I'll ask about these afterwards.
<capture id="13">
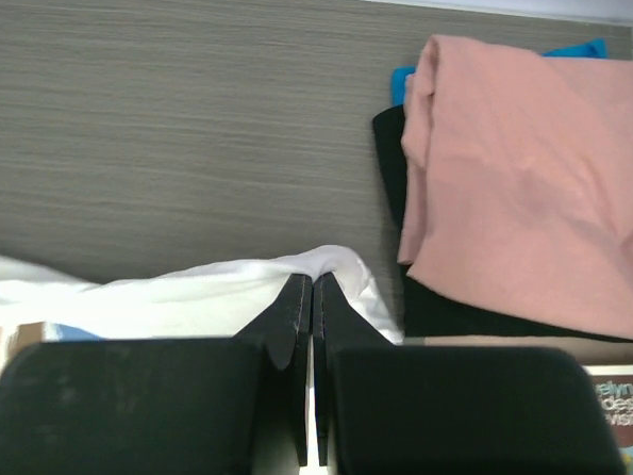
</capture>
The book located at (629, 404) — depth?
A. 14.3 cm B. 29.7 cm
B
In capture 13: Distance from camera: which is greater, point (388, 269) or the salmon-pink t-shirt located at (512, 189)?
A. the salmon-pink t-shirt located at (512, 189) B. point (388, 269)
B
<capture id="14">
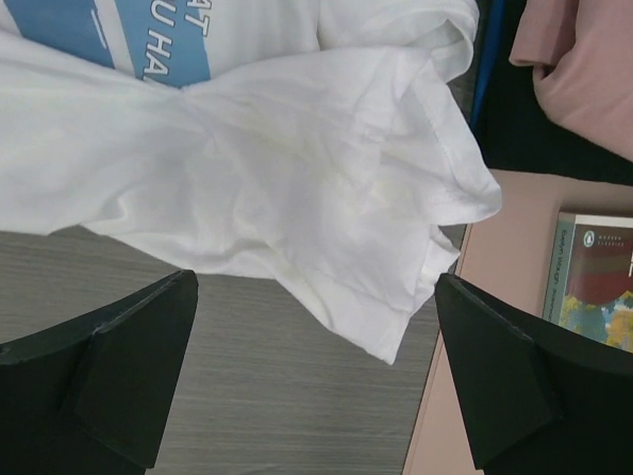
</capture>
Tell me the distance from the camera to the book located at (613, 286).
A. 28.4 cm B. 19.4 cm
A
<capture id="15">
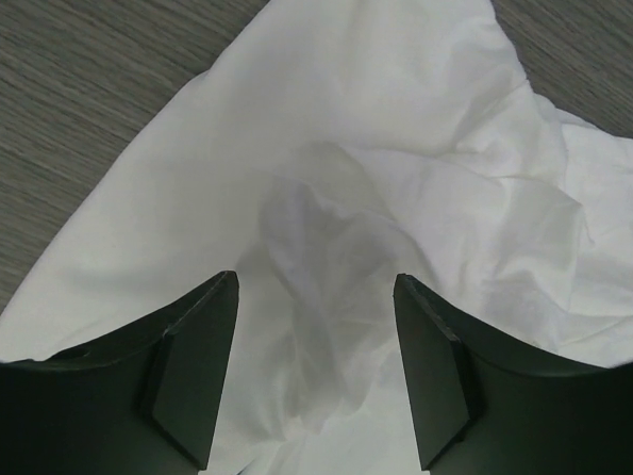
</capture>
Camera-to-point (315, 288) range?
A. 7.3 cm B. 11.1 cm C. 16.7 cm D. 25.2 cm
C
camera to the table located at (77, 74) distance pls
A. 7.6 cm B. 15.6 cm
B
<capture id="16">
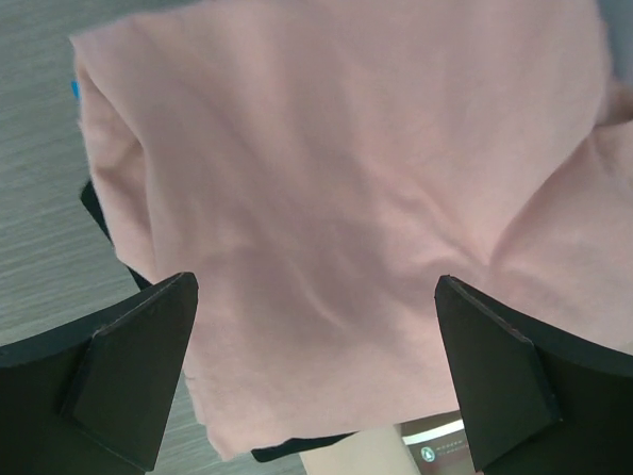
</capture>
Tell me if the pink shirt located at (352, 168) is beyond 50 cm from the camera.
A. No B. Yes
A
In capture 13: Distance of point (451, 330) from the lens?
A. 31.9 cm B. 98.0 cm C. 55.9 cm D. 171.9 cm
A
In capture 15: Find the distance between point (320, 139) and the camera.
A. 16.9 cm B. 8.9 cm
A
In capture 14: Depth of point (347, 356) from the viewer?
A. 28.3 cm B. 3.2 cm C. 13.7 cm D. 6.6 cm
A
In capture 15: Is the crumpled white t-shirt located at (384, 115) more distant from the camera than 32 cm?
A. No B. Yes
A
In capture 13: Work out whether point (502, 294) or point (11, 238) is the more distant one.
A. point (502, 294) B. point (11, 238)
B
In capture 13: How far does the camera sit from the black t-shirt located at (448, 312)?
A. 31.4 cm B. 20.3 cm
A
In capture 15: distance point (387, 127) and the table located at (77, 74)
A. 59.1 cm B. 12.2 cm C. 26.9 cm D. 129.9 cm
B
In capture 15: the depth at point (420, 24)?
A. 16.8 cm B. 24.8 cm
A
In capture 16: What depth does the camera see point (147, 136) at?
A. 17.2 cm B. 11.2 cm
A
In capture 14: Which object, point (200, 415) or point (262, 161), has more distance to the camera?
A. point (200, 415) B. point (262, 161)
A
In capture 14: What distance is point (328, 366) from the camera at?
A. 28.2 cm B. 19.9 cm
A
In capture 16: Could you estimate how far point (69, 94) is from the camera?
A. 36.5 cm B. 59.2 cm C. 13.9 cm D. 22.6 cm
D
